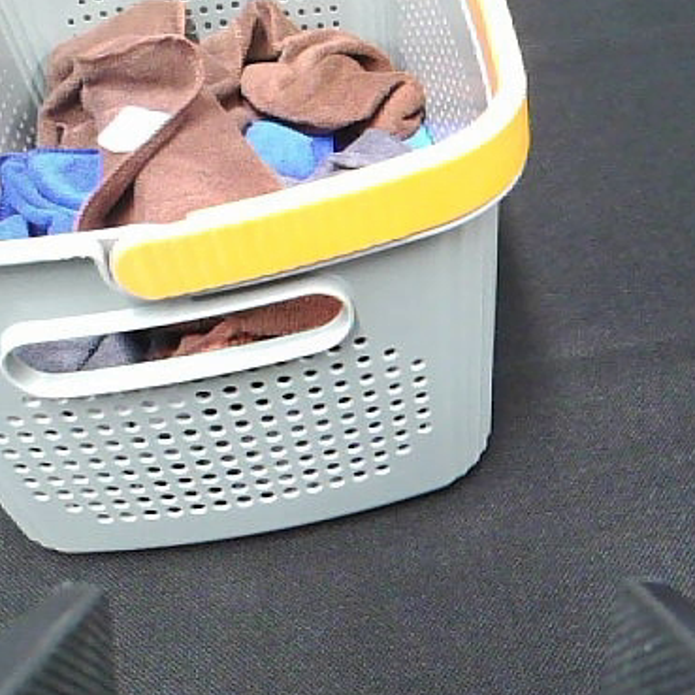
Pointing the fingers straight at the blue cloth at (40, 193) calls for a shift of 6.3 in to the left and 0.1 in up.
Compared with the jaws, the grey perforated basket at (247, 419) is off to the left.
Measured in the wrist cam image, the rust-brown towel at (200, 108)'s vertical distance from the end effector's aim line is 1.8 in up.
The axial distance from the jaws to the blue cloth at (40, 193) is 15.8 in.
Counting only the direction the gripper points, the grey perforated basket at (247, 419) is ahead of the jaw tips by 8.8 in.
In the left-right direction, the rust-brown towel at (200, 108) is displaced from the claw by 2.9 in to the left.
